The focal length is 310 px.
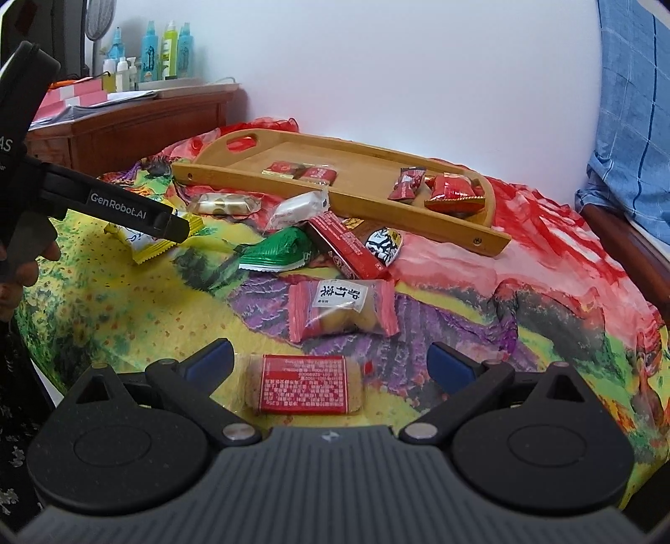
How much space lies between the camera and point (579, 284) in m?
0.252

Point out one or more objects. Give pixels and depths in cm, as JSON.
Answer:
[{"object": "red-labelled cracker packet", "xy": [304, 385], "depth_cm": 15.7}, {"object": "wooden tray", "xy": [293, 184], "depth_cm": 29.7}, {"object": "red bar", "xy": [348, 249], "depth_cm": 22.5}, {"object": "green packet", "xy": [277, 251], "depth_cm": 22.1}, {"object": "pink packet", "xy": [341, 308], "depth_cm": 18.3}]

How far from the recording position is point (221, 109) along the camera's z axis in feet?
2.257

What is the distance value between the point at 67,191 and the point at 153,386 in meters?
0.124

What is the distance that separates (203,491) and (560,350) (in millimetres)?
248

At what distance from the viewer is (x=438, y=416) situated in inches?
2.45

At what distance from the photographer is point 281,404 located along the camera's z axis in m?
0.147

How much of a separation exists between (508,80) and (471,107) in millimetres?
124

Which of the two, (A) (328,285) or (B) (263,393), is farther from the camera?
(A) (328,285)

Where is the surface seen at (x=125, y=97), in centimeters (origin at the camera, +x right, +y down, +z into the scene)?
(-44.1, -36.2, 48.7)

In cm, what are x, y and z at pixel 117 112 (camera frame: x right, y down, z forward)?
(-36.8, -26.5, 39.7)

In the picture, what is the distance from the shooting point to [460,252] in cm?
26.7

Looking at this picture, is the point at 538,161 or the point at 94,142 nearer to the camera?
the point at 94,142

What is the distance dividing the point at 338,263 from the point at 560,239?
0.358 metres

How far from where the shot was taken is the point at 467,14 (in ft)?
1.621

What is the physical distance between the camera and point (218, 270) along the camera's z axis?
0.739ft

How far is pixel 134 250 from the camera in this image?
8.43 inches
